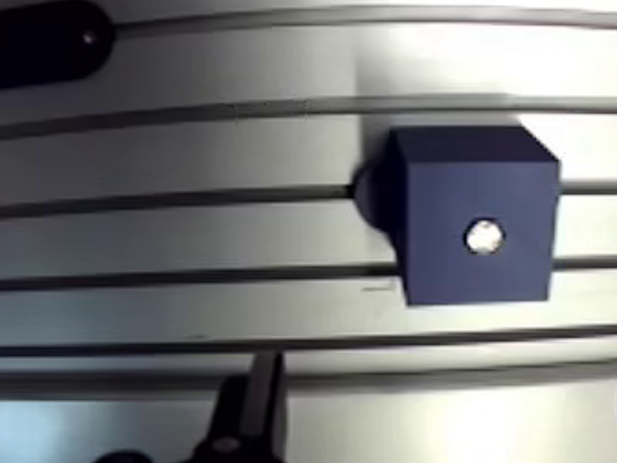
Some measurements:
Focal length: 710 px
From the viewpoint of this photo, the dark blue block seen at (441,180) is 0.322m away.
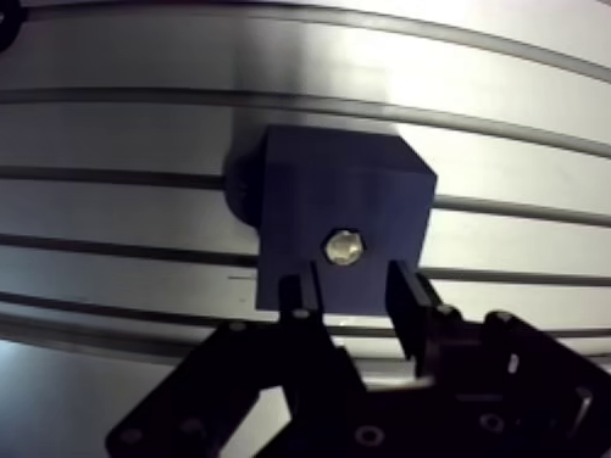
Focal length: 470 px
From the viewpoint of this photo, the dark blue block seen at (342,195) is 0.197m away.
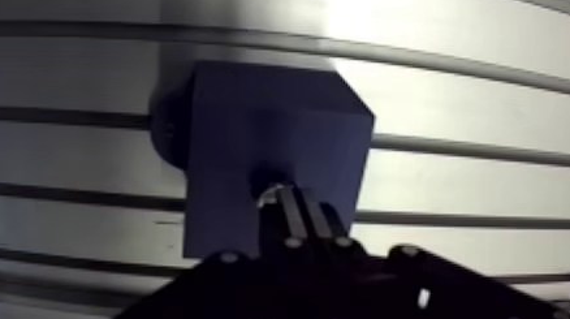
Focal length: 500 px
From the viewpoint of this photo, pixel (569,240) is 0.341m away.
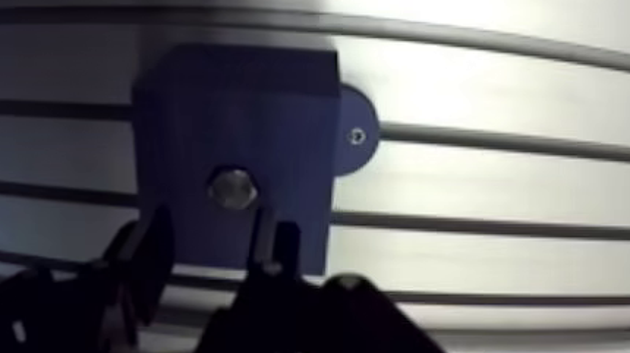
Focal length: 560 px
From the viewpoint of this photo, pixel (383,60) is 0.253m away.
